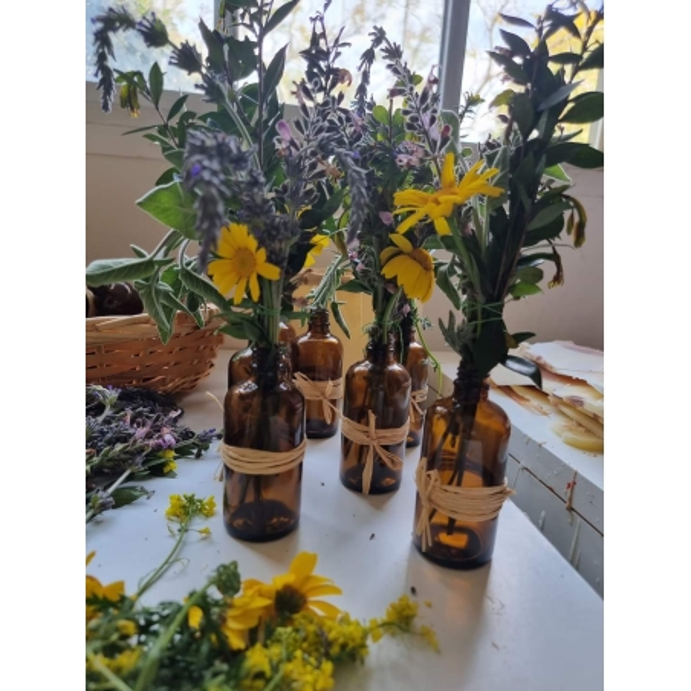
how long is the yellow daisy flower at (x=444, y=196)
about 2.4 inches

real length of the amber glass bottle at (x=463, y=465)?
about 4.5 inches

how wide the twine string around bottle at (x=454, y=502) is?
about 2.1 inches

